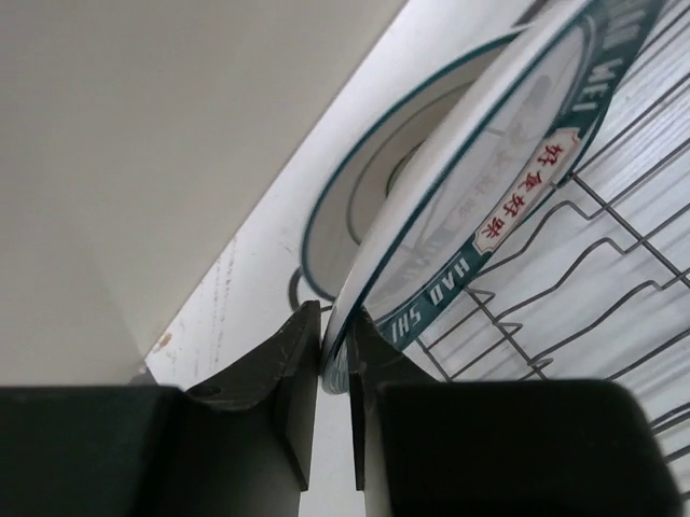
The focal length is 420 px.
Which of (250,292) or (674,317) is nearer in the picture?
(674,317)

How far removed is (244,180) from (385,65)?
0.17m

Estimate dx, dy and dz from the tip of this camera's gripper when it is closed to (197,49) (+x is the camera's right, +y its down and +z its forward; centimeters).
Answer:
(-9.6, -16.2, 13.3)

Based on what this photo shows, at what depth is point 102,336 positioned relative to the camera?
483 millimetres

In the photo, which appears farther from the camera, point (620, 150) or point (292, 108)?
point (292, 108)

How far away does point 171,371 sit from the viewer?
558mm

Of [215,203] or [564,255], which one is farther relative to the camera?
[215,203]

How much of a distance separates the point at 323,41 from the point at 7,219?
0.27 meters

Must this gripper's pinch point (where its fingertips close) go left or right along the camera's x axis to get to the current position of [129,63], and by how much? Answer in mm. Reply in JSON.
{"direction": "left", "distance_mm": 131}

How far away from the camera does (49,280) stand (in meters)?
0.36

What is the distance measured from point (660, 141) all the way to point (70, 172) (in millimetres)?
407

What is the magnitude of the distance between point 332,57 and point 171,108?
14.7 cm

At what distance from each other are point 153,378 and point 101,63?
46.3 centimetres

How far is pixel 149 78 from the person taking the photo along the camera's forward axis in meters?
0.28

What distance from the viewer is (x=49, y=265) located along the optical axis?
350 mm

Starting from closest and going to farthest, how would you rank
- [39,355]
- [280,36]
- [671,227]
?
[671,227], [280,36], [39,355]

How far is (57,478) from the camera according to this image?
1.17 inches

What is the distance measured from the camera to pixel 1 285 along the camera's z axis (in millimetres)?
336

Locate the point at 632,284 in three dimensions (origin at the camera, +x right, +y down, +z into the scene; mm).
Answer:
(199, 14, 293)

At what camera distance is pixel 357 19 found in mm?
351

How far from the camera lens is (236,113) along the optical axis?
34.9 cm

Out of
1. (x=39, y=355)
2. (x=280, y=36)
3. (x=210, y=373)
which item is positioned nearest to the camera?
(x=280, y=36)

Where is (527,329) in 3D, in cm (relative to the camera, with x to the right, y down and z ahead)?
(14.1, 5.1, 32.9)

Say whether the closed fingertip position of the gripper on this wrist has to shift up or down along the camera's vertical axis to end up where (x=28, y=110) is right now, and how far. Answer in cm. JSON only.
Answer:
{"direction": "up", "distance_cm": 10.7}

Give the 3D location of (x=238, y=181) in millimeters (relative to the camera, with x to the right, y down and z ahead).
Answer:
(-109, -83, 420)

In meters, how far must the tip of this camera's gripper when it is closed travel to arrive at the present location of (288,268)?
0.30

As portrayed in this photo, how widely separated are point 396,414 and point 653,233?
0.33m
